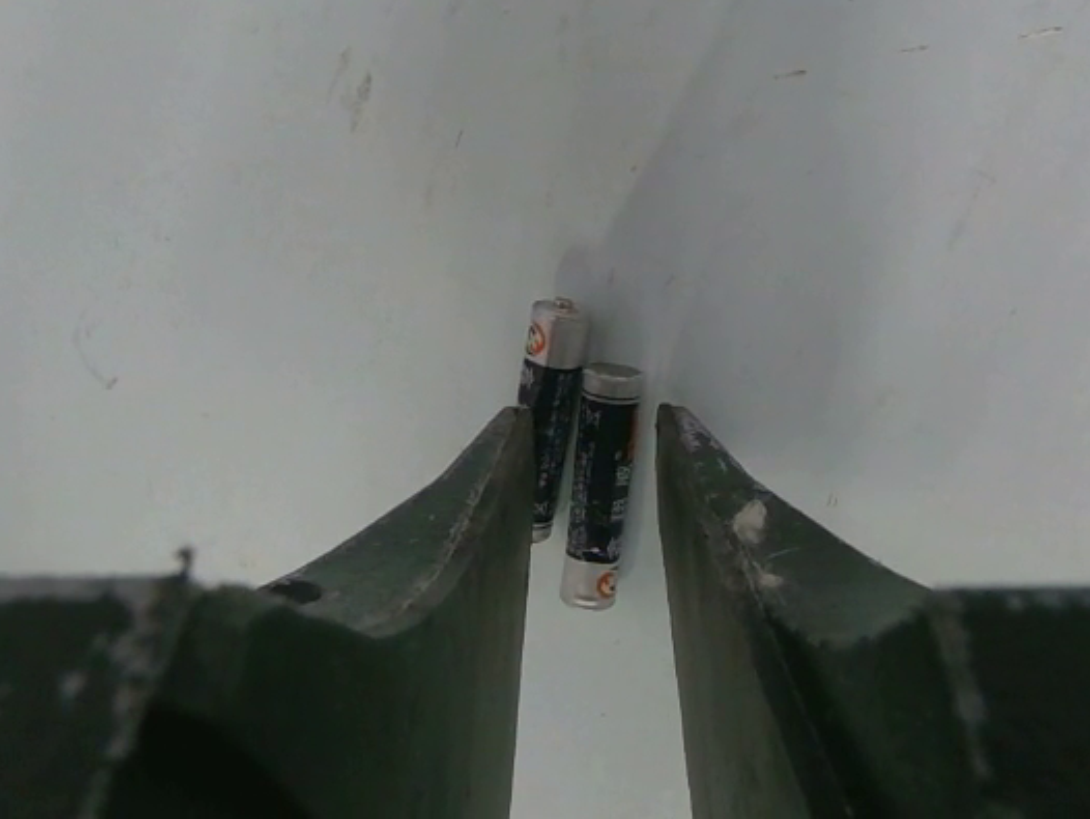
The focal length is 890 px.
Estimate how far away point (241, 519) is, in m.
0.187
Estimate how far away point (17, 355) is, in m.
0.207
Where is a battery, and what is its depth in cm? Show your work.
Position in the image: (608, 382)
Opposite edges: (587, 606), (614, 365)
Apparent size = √((614 - 587)² + (606 - 365)²) = 243 px
True size ≈ 4.2 cm
Distance = focal length × true size / apparent size = 890 × 4.2 / 243 = 15.4 cm
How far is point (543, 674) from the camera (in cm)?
16.5
